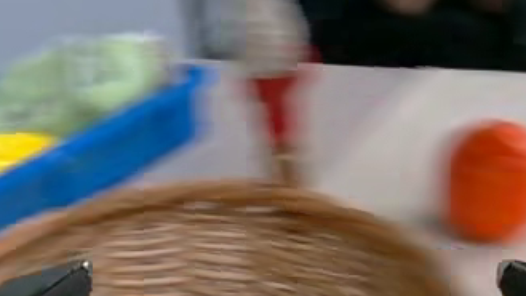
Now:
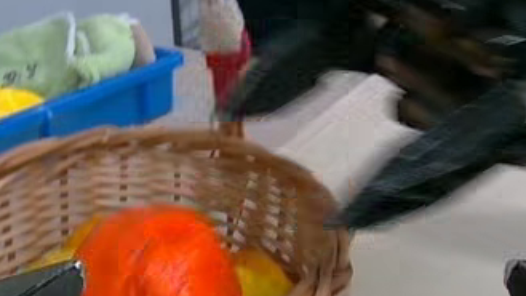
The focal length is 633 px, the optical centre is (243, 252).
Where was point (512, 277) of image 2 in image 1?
on the gripper
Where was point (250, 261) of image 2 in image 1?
out of view
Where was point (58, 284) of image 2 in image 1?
on the gripper
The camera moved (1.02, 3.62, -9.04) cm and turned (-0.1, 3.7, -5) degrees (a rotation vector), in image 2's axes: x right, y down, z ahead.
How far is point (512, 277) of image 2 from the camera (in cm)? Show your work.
Same point in image 1: it moves with the camera, so can't triangulate
Estimated depth ~ 9.9 cm
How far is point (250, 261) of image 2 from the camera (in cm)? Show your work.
Same point in image 1: out of view, so can't triangulate
Estimated depth ~ 31.8 cm
